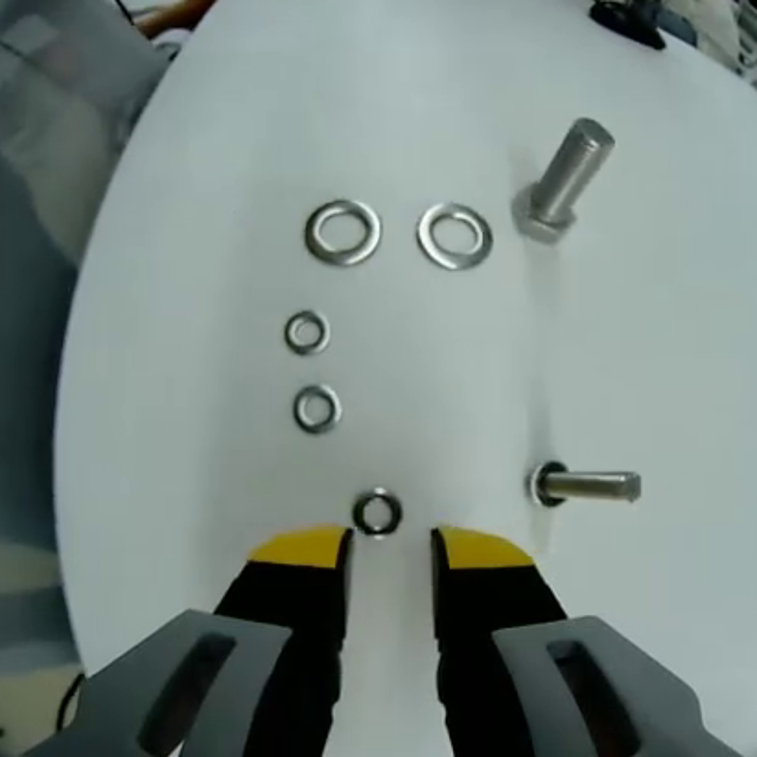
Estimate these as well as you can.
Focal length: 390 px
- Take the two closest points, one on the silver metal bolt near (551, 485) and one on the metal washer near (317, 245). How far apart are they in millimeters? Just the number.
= 115
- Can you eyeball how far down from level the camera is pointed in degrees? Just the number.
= 78
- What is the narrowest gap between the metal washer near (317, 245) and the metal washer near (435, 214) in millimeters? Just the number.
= 17
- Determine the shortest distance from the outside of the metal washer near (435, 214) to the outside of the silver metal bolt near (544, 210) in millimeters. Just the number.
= 16
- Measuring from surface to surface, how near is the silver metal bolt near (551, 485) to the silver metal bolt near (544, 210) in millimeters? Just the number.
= 103
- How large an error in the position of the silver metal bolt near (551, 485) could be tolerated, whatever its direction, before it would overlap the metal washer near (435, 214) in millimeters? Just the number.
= 91
